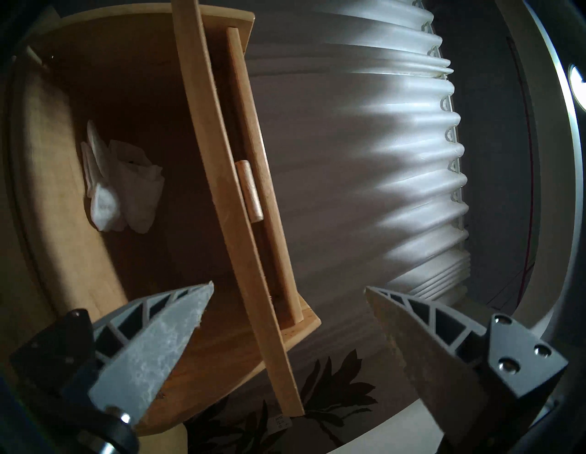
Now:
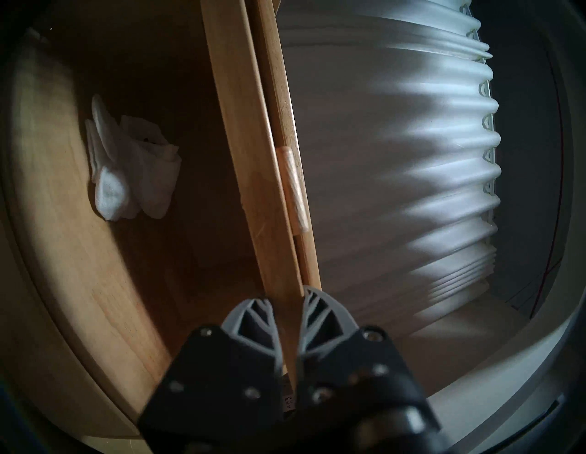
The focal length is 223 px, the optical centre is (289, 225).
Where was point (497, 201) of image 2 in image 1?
[466, 207]
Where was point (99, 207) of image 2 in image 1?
[93, 218]
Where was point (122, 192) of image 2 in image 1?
[114, 205]
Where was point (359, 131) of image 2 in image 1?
[329, 151]
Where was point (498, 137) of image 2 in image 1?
[462, 148]
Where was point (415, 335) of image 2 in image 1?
hidden
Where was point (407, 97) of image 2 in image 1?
[373, 117]
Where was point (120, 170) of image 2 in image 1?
[112, 187]
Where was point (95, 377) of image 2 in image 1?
hidden
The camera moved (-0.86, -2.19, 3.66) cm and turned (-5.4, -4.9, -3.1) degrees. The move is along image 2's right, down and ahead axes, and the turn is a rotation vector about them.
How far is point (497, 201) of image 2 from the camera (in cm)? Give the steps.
Same point in image 1: (466, 207)
Lens distortion: too large to triangulate
Estimated depth ≈ 142.8 cm
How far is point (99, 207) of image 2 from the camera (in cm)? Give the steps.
Same point in image 1: (93, 218)
Lens distortion: too large to triangulate
Estimated depth ≈ 18.5 cm
